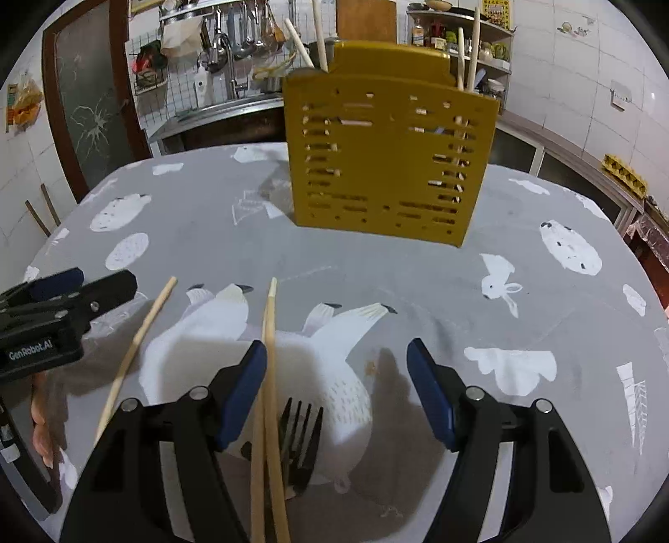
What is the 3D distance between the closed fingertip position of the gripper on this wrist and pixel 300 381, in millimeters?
30

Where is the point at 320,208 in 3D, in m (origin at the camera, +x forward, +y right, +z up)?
(0.213, -0.013, 0.056)

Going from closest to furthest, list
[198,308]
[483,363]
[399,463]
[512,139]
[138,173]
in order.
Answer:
[399,463]
[483,363]
[198,308]
[138,173]
[512,139]

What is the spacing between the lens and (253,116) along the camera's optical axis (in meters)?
0.870

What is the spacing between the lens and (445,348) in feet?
0.467

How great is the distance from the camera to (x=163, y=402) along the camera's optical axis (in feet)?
0.376

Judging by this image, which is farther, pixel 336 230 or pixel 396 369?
pixel 336 230

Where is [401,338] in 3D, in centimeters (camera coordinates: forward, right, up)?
(14.9, 4.0, -3.9)

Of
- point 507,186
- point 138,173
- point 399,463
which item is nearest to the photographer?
point 399,463

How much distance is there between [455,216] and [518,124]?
3.998 feet

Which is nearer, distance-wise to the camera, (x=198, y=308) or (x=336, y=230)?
(x=198, y=308)

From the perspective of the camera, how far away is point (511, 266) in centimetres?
18.8

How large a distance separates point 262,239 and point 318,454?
17.1 centimetres

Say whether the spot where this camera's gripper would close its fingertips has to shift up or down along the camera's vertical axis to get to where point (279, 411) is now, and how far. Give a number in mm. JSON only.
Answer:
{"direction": "down", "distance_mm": 35}

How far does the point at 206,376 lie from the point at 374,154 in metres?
0.185

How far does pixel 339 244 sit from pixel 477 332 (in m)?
0.125

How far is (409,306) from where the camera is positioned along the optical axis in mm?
165

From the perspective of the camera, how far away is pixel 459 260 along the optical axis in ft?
0.637

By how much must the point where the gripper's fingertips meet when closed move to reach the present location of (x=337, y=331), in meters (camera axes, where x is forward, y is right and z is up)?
(0.024, 0.000, 0.002)

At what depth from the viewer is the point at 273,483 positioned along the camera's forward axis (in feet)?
0.290

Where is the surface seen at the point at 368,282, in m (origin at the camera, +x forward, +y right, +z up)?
(0.180, 0.023, -0.006)

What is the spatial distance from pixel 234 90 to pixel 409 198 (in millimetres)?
1392

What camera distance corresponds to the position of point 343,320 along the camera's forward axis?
0.159 m

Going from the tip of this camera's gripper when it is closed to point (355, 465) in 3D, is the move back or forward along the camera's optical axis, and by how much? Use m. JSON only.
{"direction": "back", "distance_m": 0.030}

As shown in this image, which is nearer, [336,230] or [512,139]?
[336,230]

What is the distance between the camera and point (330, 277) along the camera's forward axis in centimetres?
18.4

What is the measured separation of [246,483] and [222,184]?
12.14 inches
